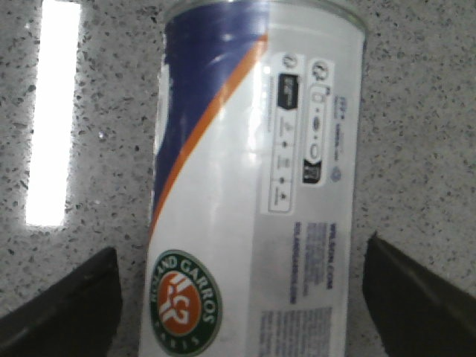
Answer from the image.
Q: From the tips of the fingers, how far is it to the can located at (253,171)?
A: 3.8 cm.
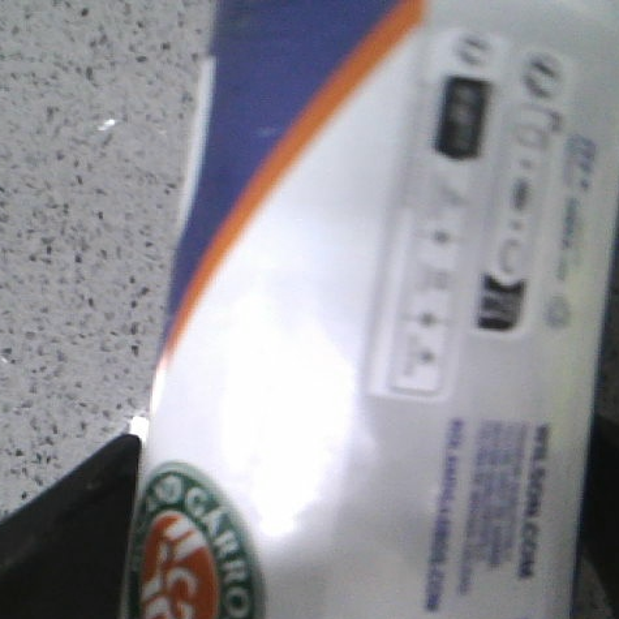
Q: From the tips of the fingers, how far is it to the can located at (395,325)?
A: 5.1 cm.
